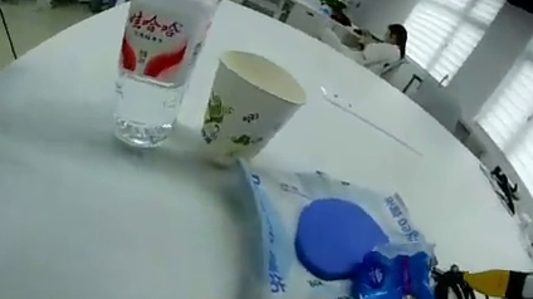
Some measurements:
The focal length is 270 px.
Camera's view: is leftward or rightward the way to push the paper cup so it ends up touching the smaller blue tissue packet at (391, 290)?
rightward
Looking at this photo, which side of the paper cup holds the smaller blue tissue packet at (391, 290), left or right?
right
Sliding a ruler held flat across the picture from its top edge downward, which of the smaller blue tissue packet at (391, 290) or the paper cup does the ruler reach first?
the paper cup
